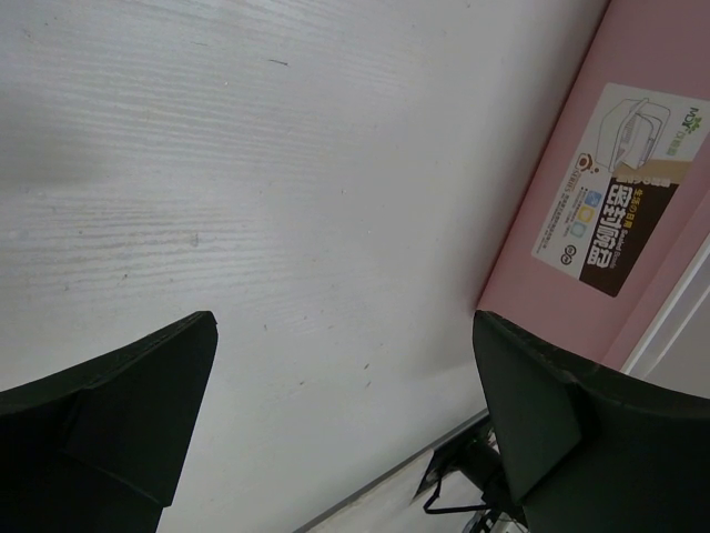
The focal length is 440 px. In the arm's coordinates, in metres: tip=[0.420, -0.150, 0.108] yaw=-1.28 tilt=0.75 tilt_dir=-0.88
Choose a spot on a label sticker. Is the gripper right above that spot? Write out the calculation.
Label sticker: at (645, 136)
Spot straight below the gripper: (220, 222)
Offset right in the picture ≈ 0.297 m
Offset up in the picture ≈ -0.003 m
Picture right, in the arm's axes = (cos(yaw), sin(yaw)) = (cos(-1.28), sin(-1.28)) = (0.287, -0.958)
Picture up, in the arm's axes = (-sin(yaw), cos(yaw)) = (0.958, 0.287)
Move = offset right × picture right + offset up × picture up = 0.297 × (0.287, -0.958) + (-0.003) × (0.958, 0.287) = (0.082, -0.285) m
Goal = tip + move = (0.420, -0.150) + (0.082, -0.285) = (0.502, -0.435) m
Length of the move = √(0.082² + (-0.285)²) = 0.297 m
Lined up (within 0.02 m)? 0.297 ≥ 0.02, so no
